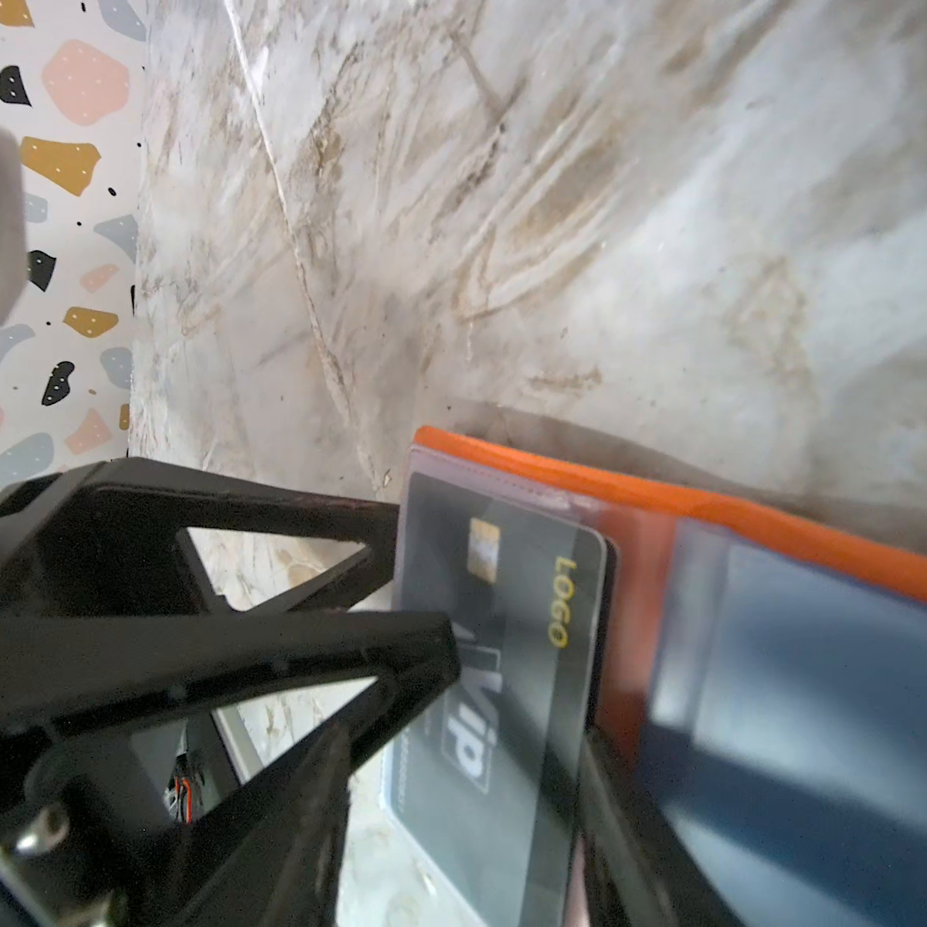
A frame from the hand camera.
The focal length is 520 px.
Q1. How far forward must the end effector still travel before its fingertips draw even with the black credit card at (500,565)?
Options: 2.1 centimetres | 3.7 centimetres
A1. 2.1 centimetres

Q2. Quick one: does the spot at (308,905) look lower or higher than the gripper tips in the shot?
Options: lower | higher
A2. lower

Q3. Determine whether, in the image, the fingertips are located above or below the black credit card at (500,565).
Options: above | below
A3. below

